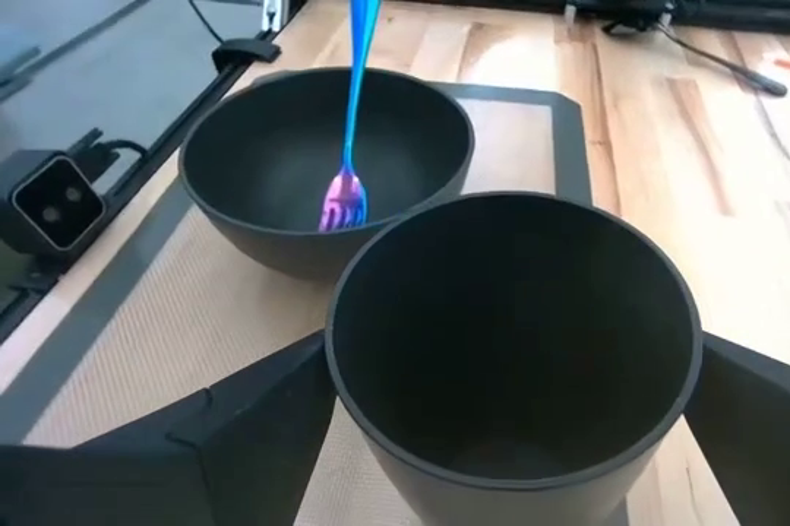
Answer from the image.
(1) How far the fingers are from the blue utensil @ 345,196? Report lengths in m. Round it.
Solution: approx 0.18 m
